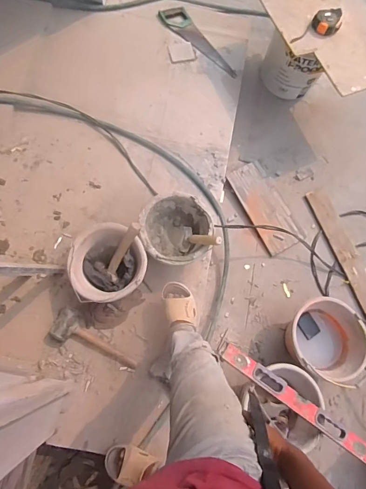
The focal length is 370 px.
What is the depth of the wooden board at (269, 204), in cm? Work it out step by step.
Edges: (240, 166), (289, 248)
Actual size ≈ 39.7 cm
Size in the image = sqrt((289 - 240)^2 + (248 - 166)^2) = 96 px
Distance from the camera = focal length * actual size / size in the image = 370 * 39.7 / 96 = 153.0 cm
